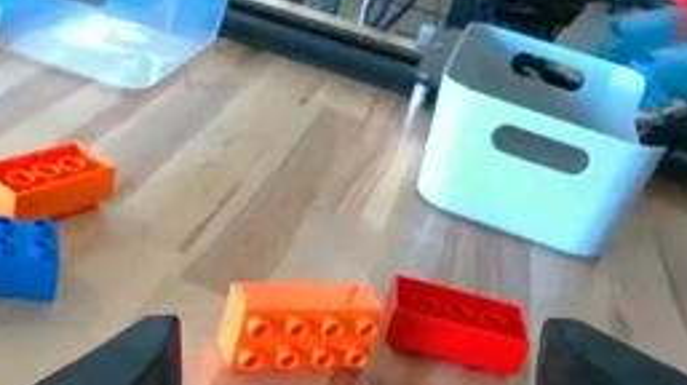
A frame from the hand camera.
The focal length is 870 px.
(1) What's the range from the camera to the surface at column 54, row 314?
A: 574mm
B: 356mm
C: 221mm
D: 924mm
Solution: B
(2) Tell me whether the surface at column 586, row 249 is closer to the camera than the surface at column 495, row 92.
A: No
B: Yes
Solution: B
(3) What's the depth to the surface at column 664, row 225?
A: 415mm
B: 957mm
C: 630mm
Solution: C
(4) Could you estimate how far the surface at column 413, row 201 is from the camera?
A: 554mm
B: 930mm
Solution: A
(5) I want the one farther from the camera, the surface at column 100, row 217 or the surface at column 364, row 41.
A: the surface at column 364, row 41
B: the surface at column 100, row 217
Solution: A
